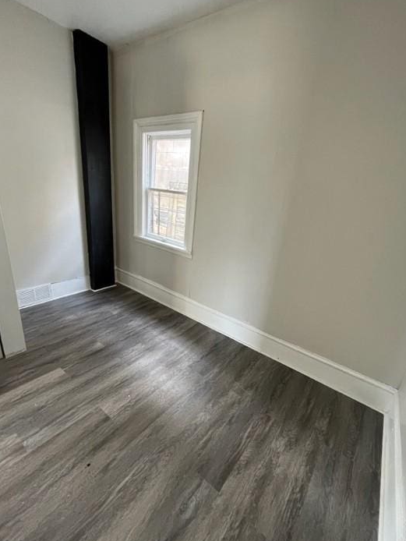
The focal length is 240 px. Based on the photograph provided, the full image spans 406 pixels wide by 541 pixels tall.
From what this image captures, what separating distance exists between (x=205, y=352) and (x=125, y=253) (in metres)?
1.87

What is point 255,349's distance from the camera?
2.27 meters

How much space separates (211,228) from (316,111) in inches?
47.5

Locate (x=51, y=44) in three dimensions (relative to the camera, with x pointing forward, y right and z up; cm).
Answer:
(241, -144, 215)

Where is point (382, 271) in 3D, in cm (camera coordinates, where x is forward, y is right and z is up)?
(159, 121, -1)

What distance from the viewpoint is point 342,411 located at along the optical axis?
1666mm

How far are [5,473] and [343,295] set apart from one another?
2.26 metres

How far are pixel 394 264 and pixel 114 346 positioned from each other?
7.43 ft

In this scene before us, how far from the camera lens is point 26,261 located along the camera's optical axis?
8.78 ft

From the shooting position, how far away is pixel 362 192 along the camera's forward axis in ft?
5.17

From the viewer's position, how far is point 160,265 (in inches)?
116

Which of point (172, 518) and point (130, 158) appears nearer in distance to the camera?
point (172, 518)

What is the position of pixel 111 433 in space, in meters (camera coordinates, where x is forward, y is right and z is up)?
(1.43, -0.55, -0.98)

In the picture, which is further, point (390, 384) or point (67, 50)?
point (67, 50)

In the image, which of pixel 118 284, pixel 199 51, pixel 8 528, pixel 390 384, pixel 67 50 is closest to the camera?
pixel 8 528

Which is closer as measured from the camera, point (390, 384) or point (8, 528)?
point (8, 528)

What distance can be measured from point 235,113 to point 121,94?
1.57 meters

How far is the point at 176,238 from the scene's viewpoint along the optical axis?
112 inches

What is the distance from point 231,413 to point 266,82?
7.93ft

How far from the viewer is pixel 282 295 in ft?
6.79

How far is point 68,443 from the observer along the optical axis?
1.36 metres

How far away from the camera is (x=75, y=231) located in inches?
119

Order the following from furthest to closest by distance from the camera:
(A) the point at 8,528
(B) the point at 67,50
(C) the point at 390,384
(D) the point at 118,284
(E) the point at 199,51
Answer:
(D) the point at 118,284 > (B) the point at 67,50 > (E) the point at 199,51 > (C) the point at 390,384 > (A) the point at 8,528
